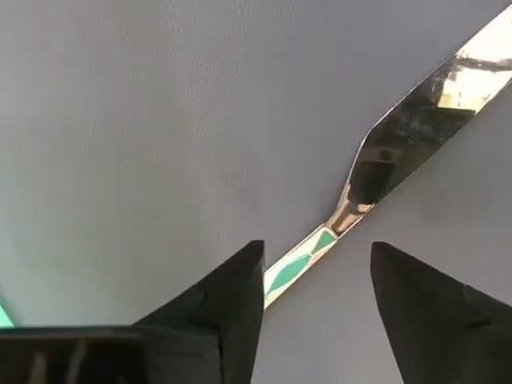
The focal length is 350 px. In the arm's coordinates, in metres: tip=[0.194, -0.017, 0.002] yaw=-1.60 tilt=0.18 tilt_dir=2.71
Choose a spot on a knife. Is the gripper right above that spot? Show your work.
Knife: pixel (445, 96)
Going straight down, the gripper lands at: (319, 241)
Error right in the picture ≈ 0.031 m
Error up in the picture ≈ 0.049 m
Picture right, in the arm's axes = (cos(yaw), sin(yaw)) = (cos(-1.60), sin(-1.60)) = (-0.029, -1.000)
Picture up, in the arm's axes = (-sin(yaw), cos(yaw)) = (1.000, -0.029)
Move = error right × picture right + error up × picture up = 0.031 × (-0.029, -1.000) + 0.049 × (1.000, -0.029) = (0.048, -0.032) m
Target = tip + move = (0.194, -0.017) + (0.048, -0.032) = (0.242, -0.049) m
Distance to move = √(0.048² + (-0.032)²) = 0.058 m
Lined up (within 0.02 m)? 0.058 ≥ 0.02, so no
